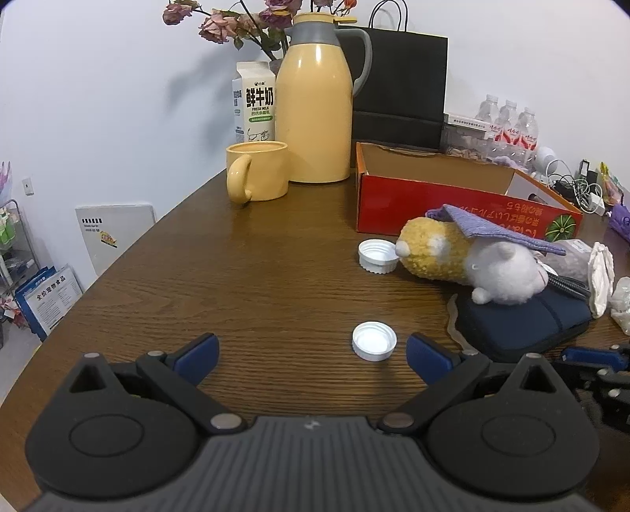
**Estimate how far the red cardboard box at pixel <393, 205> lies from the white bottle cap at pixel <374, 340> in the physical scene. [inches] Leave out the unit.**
7.0

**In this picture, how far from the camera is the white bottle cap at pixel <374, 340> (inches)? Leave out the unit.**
7.4

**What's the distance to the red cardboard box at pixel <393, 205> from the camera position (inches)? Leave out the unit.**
12.4

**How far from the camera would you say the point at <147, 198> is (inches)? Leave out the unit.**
33.1

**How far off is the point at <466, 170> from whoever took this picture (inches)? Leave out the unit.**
19.0

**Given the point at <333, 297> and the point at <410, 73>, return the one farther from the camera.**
point at <410, 73>

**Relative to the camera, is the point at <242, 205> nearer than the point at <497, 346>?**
no

